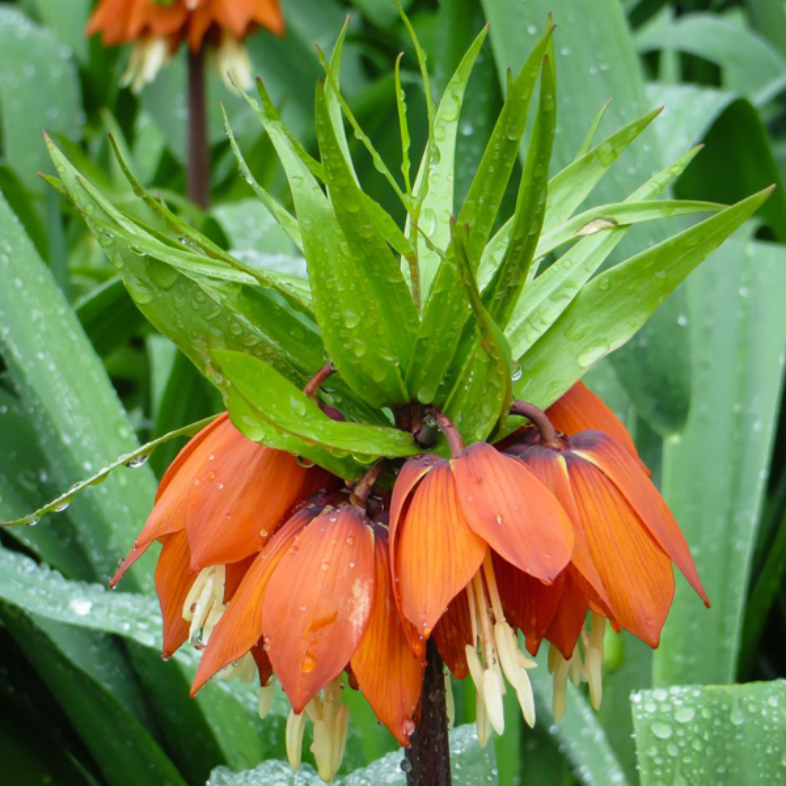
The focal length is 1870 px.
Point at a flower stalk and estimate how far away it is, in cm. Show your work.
Pixel: (430, 730)
Edge pixels: (427, 785), (432, 639)
Size in pixels = sqrt((432 - 427)**2 + (785 - 639)**2) = 146 px
Actual size ~ 3.7 cm
Distance from the camera = focal length * actual size / size in pixels = 1870 * 3.7 / 146 = 47.4 cm
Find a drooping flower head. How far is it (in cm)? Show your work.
Pixel: (600, 542)
Edge pixels: (584, 388), (598, 702)
Size in pixels = sqrt((598 - 584)**2 + (702 - 388)**2) = 314 px
Actual size ~ 7.6 cm
Distance from the camera = focal length * actual size / size in pixels = 1870 * 7.6 / 314 = 45.3 cm
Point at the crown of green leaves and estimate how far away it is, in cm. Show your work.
Pixel: (415, 275)
Edge pixels: (143, 312), (761, 202)
Size in pixels = sqrt((761 - 143)**2 + (312 - 202)**2) = 628 px
Actual size ~ 15.7 cm
Distance from the camera = focal length * actual size / size in pixels = 1870 * 15.7 / 628 = 46.8 cm
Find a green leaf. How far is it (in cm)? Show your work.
Pixel: (480, 229)
Edge pixels: (417, 397), (548, 33)
Size in pixels = sqrt((548 - 417)**2 + (397 - 33)**2) = 387 px
Actual size ~ 9.6 cm
Distance from the camera = focal length * actual size / size in pixels = 1870 * 9.6 / 387 = 46.4 cm
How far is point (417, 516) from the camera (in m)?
0.44
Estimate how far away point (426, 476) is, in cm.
44.5
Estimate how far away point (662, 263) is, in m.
0.47
